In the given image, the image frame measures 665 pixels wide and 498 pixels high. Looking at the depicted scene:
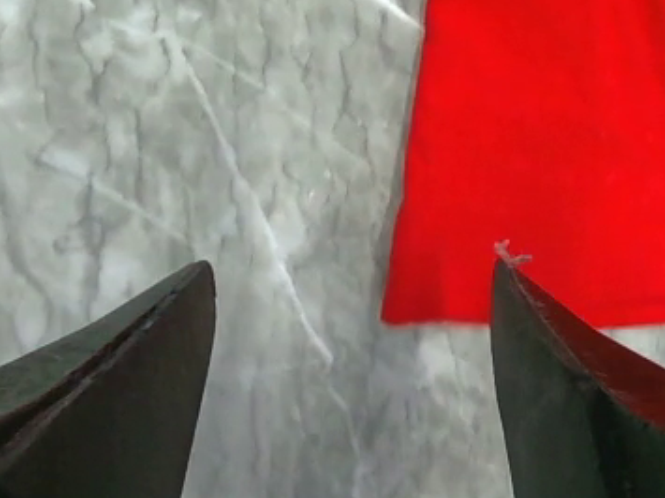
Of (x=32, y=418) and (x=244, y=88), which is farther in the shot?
(x=244, y=88)

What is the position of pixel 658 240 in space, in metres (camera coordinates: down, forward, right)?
(-0.002, 0.194, 0.088)

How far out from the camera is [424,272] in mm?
190

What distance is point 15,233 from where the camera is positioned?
0.592ft

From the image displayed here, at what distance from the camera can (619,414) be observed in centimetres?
7.5

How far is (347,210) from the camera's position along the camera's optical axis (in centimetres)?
18.5

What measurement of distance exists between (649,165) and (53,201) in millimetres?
149

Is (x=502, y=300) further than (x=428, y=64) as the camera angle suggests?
No

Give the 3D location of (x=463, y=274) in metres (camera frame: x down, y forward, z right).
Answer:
(0.006, 0.191, 0.034)

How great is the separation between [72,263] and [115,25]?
0.193 feet

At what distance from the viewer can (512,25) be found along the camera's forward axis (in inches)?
6.67

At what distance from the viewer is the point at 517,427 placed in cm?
11.8

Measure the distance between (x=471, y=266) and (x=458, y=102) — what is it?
4.3 centimetres

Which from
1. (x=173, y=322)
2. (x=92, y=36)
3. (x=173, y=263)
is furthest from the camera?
(x=173, y=263)

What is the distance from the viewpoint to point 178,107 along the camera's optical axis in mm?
173

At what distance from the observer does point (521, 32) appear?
171mm

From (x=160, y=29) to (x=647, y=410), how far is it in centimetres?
13.3

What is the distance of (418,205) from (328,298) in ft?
0.11

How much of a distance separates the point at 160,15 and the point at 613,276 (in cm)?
13.3

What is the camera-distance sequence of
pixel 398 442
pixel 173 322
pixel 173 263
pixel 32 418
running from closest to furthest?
pixel 32 418 → pixel 173 322 → pixel 173 263 → pixel 398 442

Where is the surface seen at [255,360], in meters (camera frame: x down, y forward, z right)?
(0.029, 0.198, -0.020)

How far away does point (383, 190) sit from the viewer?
0.18 metres

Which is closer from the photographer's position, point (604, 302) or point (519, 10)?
point (519, 10)
